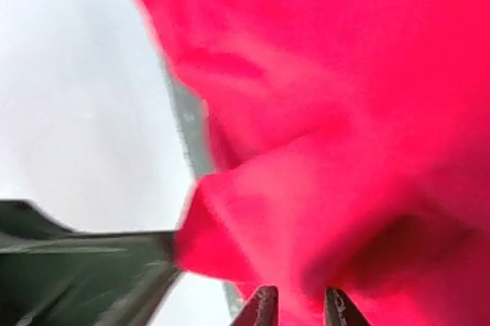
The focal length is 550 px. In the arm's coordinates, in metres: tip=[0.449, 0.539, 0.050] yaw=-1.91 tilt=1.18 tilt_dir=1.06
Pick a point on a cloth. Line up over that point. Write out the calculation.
Cloth: pixel (473, 93)
Spot straight below the gripper: (310, 296)
Gap right in the picture ≈ 0.027 m
Gap up in the picture ≈ 0.070 m
Picture right, in the arm's axes = (cos(yaw), sin(yaw)) = (cos(-1.91), sin(-1.91)) = (-0.333, -0.943)
Picture up, in the arm's axes = (-sin(yaw), cos(yaw)) = (0.943, -0.333)
Move = gap right × picture right + gap up × picture up = 0.027 × (-0.333, -0.943) + 0.070 × (0.943, -0.333) = (0.057, -0.049) m
New position = tip + move = (0.449, 0.539) + (0.057, -0.049) = (0.506, 0.490) m
Length of the move = √(0.057² + (-0.049)²) = 0.075 m
Lined up before the move (within 0.02 m)? 0.075 ≥ 0.02, so no
